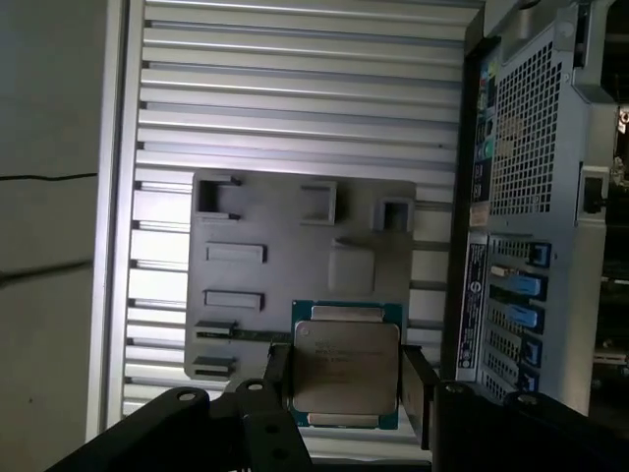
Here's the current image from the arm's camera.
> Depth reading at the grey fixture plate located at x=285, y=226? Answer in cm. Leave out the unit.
37.8
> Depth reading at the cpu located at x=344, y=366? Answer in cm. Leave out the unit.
15.7
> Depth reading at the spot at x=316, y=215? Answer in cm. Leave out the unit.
37.6
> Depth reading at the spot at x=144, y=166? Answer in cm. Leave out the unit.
38.5
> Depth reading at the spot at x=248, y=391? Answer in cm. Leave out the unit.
11.1
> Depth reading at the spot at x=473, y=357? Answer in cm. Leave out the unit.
36.6
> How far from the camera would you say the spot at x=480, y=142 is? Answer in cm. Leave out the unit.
35.0
